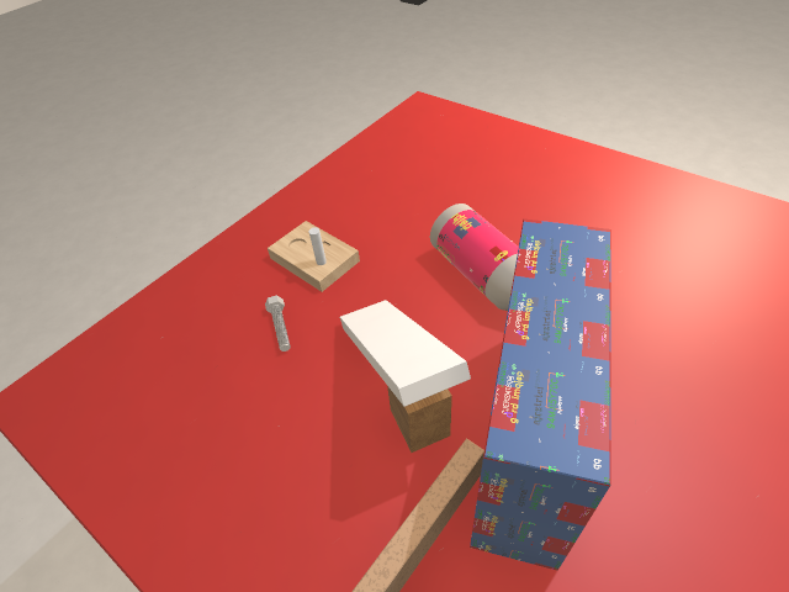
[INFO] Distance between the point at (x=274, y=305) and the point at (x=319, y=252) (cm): 8
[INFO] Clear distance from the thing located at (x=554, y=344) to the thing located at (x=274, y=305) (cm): 22
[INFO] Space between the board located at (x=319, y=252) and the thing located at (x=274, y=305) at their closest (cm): 4
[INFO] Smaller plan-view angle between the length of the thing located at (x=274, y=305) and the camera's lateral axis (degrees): 71
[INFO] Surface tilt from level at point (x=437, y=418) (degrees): 90
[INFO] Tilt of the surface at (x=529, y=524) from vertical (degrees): 0
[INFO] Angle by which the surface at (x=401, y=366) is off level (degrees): 32
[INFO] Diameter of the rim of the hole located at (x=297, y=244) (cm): 2
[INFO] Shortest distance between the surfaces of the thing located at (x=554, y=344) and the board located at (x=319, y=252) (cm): 21
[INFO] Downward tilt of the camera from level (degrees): 48
